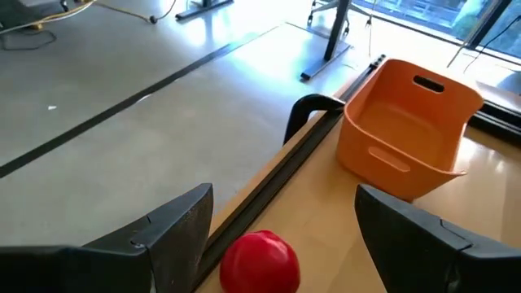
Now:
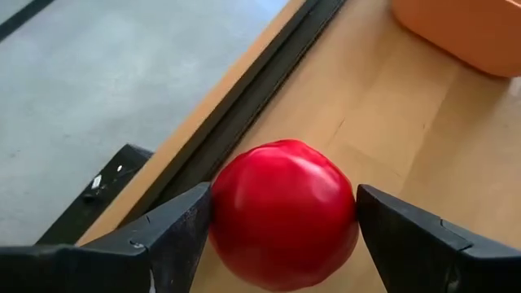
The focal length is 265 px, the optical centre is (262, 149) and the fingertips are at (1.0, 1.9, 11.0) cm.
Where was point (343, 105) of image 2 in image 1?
[308, 213]
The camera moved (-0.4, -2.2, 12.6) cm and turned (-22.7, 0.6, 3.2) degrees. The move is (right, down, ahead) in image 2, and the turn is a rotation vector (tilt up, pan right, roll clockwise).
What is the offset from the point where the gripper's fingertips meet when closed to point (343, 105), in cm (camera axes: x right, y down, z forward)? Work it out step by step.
Same point in image 1: (308, 213)
Lens distortion: small
With the camera's turn undone = (308, 213) rotated by (22.7, -0.6, -3.2) degrees = (305, 104)
Parallax in x = 305 - 343 = -38 px
Pixels from centre = 305 - 262 = 43 px
Depth = (focal length · move right - pixels from centre · move ahead) / parallax = (265 · (-0.4) - 43 · 12.6) / (-38) = (-106 - 541.8) / (-38) = -647.8 / (-38) = 17.0 cm
Right of the camera = (x - centre x) · depth / focal length = (343 - 262) · 17.0 / 265 = 5.2 cm
Down from the camera = (y - centre y) · depth / focal length = (105 - 149) · 17.0 / 265 = -2.8 cm
Offset = (right, down, depth) - fingertips = (5.2, -2.8, 17.0) - (1.0, 1.9, 11.0) = (4.2, -4.7, 6.0) cm
Between the fingers? no
